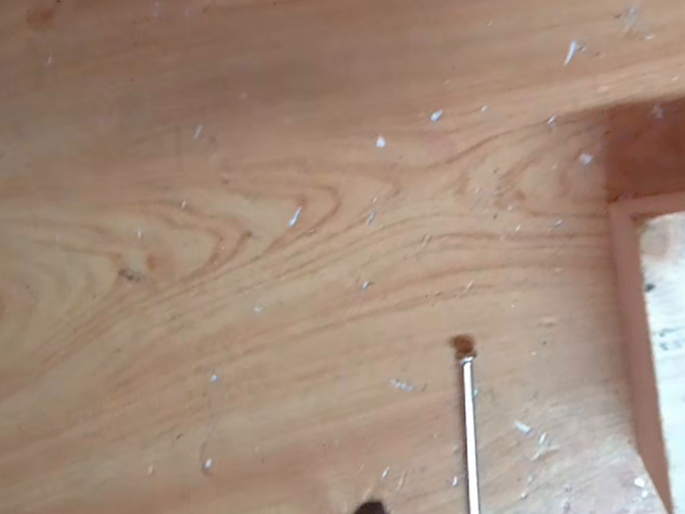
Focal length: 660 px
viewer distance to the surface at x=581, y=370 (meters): 0.20
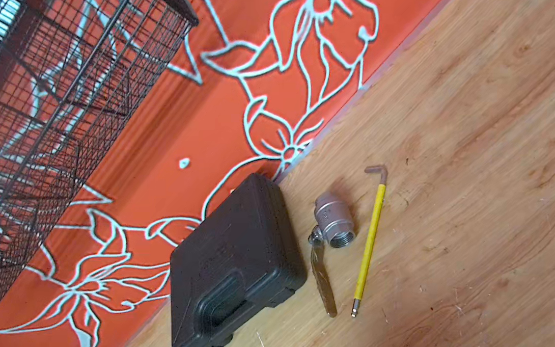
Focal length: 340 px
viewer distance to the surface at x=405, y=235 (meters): 0.39
